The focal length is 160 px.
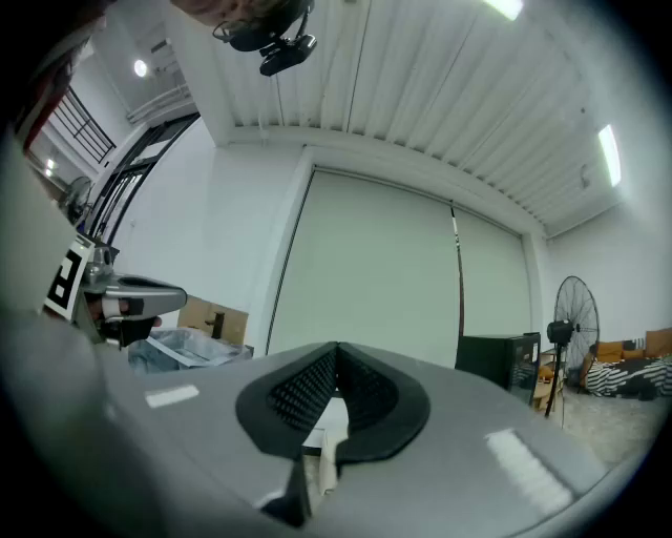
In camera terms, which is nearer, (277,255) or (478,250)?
(277,255)

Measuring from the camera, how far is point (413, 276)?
1.366 m

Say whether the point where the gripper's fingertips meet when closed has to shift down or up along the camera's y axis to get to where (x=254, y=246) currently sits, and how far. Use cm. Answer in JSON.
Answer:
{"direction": "up", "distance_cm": 19.5}

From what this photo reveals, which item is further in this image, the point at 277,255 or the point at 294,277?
the point at 294,277

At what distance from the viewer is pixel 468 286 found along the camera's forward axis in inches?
54.73

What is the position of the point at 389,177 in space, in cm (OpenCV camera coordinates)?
(58.0, -98.5, 159.0)

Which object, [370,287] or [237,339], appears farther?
[370,287]

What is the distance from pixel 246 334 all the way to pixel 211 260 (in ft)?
2.100

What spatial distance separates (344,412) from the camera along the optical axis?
92.5 cm

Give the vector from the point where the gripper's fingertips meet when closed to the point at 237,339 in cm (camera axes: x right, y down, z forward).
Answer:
(-65.0, 44.1, 78.7)

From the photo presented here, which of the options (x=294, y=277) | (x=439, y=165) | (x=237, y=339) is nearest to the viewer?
(x=237, y=339)

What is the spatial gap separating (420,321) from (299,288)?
1.082 metres

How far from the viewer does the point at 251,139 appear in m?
1.365

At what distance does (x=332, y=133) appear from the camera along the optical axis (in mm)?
1400

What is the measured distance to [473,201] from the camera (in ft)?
5.107

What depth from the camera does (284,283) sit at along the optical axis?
1252 mm

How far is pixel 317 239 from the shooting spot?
138.1 centimetres

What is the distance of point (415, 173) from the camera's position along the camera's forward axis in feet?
4.833

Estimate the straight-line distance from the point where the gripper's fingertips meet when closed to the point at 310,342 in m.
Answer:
1.192

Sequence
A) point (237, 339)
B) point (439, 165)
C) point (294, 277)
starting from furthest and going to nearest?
point (439, 165)
point (294, 277)
point (237, 339)

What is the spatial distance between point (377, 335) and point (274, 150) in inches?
81.17

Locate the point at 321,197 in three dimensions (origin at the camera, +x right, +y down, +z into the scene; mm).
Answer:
(-152, -683, 1508)

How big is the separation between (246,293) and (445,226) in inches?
80.73

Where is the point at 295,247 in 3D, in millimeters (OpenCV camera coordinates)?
(-360, -155, 1344)

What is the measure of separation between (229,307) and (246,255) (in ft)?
1.289

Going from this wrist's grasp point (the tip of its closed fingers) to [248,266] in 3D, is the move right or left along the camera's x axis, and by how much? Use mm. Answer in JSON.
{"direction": "left", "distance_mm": 638}

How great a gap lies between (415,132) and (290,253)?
5.731 ft
